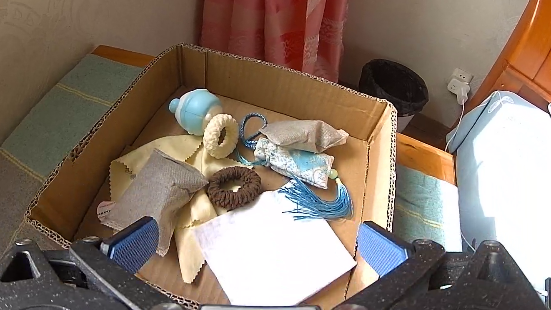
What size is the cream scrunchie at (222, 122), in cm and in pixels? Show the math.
True size ≈ 4.1 cm
Opposite edges: (220, 114), (220, 158)
Size in pixels = 158 − 114 = 44 px
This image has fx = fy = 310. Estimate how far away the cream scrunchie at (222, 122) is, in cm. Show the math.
Distance = focal length × true size ÷ size in pixels = 310 × 4.1 ÷ 44 = 28.9 cm
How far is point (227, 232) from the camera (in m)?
0.25
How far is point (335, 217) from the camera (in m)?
0.27
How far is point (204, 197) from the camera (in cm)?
26.1
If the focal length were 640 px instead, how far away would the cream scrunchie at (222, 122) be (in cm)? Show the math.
Distance = focal length × true size ÷ size in pixels = 640 × 4.1 ÷ 44 = 59.6 cm
